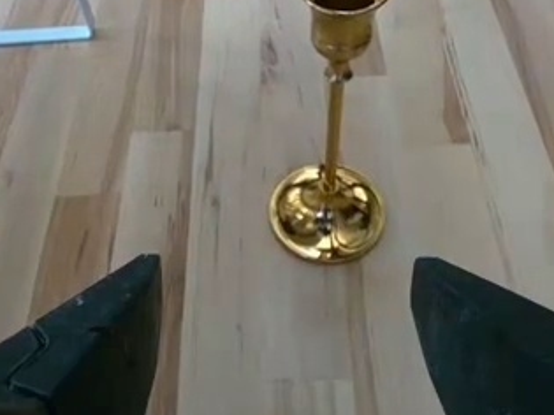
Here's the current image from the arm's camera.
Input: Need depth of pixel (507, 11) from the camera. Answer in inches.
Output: Looks like 17.1 inches.
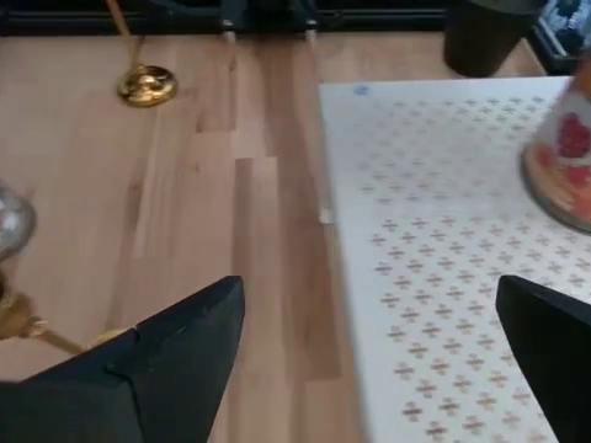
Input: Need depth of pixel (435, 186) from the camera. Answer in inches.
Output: Looks like 8.5 inches.
